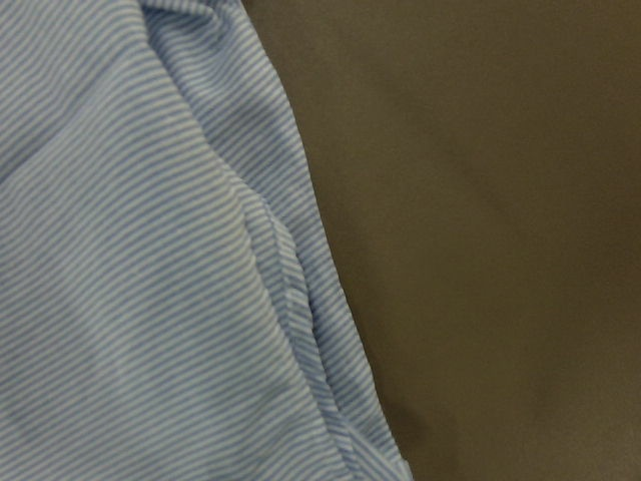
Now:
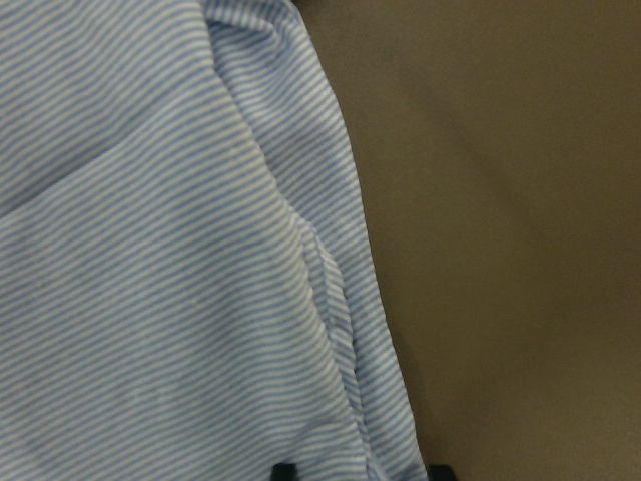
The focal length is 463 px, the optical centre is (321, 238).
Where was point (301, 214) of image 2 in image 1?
[252, 187]
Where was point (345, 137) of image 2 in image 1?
[288, 110]
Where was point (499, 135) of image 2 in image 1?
[437, 104]
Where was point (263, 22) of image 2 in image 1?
[203, 6]
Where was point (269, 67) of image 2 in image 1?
[213, 49]
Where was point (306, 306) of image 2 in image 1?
[250, 270]
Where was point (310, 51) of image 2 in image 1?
[250, 31]
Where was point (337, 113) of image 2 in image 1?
[278, 88]
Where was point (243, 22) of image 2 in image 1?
[184, 7]
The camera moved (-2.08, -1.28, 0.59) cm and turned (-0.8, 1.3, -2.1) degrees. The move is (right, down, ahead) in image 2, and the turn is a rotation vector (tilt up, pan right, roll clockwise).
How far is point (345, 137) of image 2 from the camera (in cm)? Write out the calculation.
In image 1: (288, 110)
Lens distortion: small
With the camera's turn undone = (288, 110) rotated by (0.8, -1.3, 2.1) degrees = (282, 101)
Disparity in x = 282 - 345 = -63 px
Pixels from centre = 282 - 321 = -39 px
Depth = (focal length * move right - pixels from centre * move ahead) / disparity = (463 * (-2.08) - (-39) * 0.59) / (-63) = (-963.04 - (-23.01)) / (-63) = -940.03 / (-63) = 14.9 cm
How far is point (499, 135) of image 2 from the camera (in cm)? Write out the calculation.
In image 1: (437, 104)
Lens distortion: small
With the camera's turn undone = (437, 104) rotated by (0.8, -1.3, 2.1) degrees = (431, 102)
Disparity in x = 431 - 499 = -68 px
Pixels from centre = 431 - 321 = 110 px
Depth = (focal length * move right - pixels from centre * move ahead) / disparity = (463 * (-2.08) - 110 * 0.59) / (-68) = (-963.04 - 64.9) / (-68) = -1027.94 / (-68) = 15.1 cm
